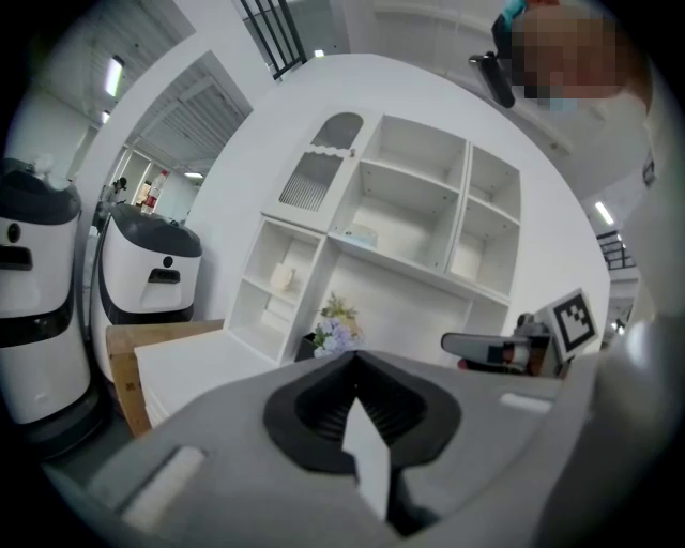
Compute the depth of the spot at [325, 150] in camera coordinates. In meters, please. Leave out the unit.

0.564

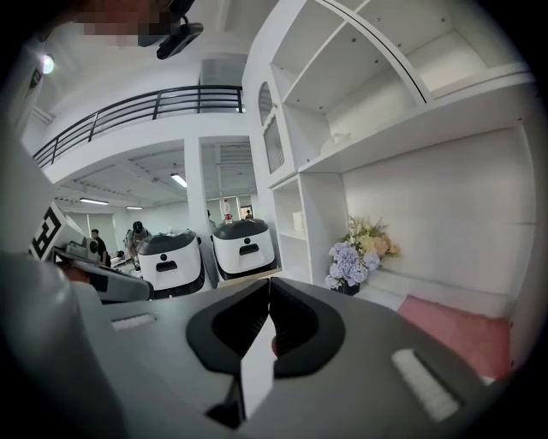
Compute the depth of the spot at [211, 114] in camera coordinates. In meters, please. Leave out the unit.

1.601

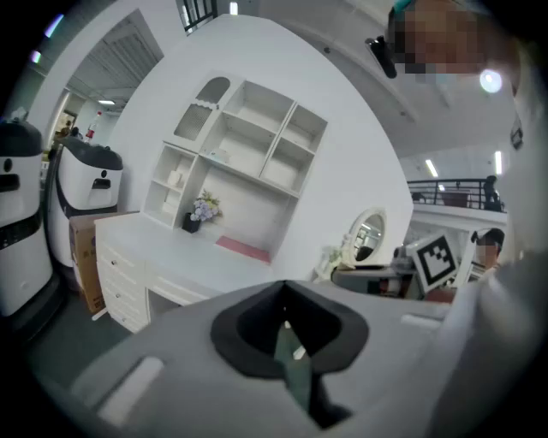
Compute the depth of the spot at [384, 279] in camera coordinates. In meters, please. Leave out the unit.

0.146

